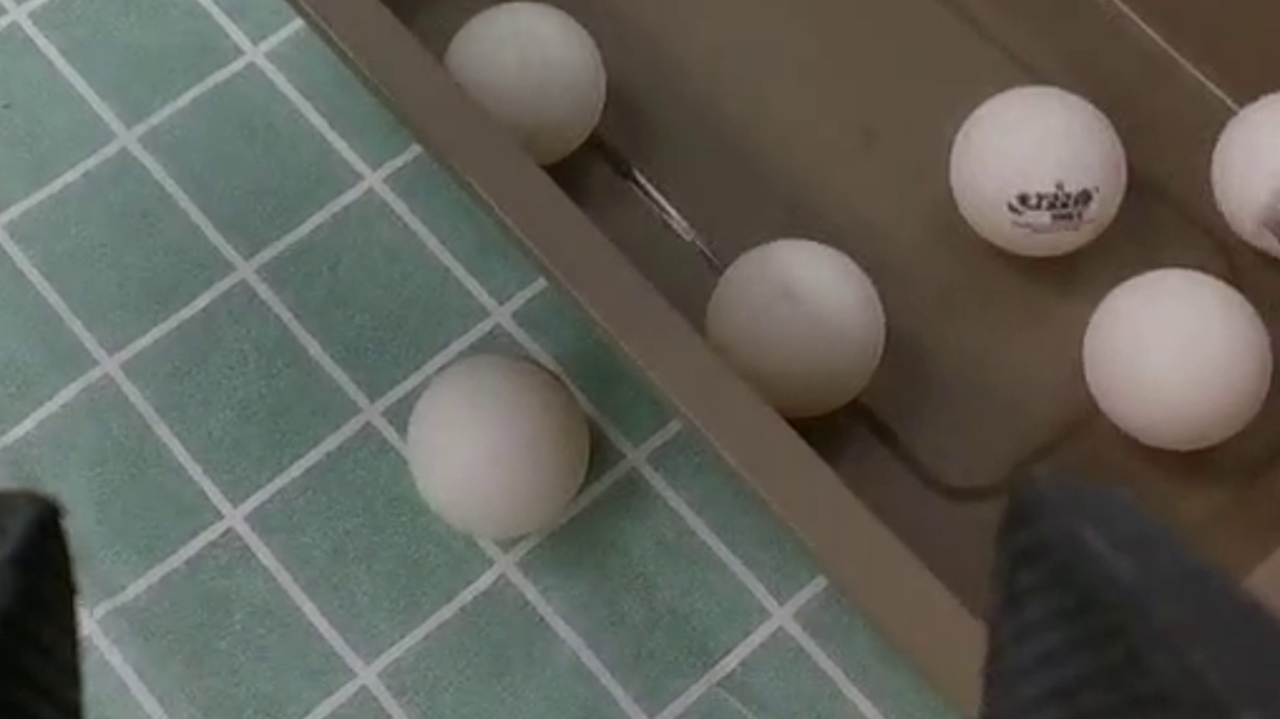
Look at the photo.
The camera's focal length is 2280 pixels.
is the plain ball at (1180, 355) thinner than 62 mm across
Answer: Yes
